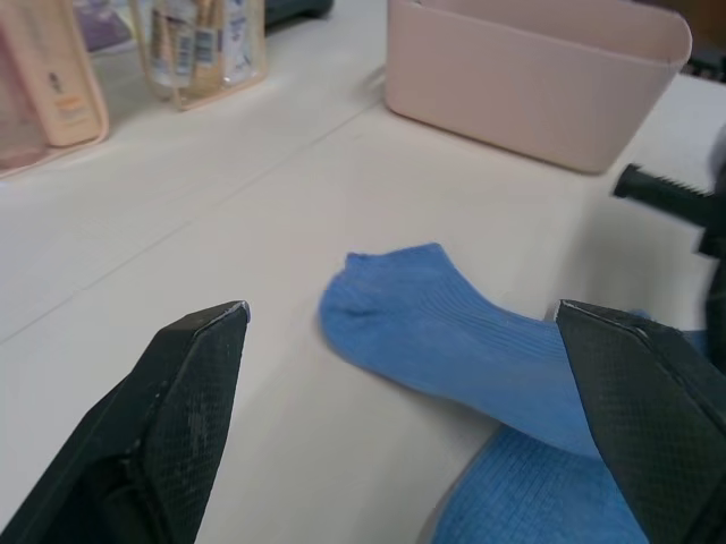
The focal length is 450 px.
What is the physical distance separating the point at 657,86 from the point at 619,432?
343 mm

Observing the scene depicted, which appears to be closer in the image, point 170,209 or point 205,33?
point 170,209

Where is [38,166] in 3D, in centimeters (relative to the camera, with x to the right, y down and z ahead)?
(-24.5, -7.9, 33.7)

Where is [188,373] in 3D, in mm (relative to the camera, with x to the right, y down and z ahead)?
(-26, 16, 68)

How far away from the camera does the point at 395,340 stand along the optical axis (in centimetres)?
22.9

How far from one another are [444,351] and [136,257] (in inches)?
7.58

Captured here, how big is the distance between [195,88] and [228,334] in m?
0.39

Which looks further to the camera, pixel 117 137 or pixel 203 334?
pixel 117 137

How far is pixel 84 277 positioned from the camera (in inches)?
10.28

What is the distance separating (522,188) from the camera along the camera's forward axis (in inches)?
13.96

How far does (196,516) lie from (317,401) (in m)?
0.14

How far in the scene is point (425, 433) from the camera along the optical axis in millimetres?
199

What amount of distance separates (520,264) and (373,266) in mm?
95

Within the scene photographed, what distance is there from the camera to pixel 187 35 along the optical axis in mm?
378

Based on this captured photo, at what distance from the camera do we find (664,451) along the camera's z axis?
2.56 inches

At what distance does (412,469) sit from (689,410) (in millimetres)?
144

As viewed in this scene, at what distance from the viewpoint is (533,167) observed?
38.2 centimetres

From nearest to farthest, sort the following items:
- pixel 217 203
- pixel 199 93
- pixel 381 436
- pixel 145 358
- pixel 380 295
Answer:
pixel 145 358
pixel 381 436
pixel 380 295
pixel 217 203
pixel 199 93

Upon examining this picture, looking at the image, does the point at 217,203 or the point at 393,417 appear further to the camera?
the point at 217,203

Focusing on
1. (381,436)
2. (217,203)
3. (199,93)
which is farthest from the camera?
(199,93)

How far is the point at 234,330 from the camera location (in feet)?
0.29

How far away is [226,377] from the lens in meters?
0.08

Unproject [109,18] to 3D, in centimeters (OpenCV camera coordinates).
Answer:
(-26.3, -26.2, 46.4)
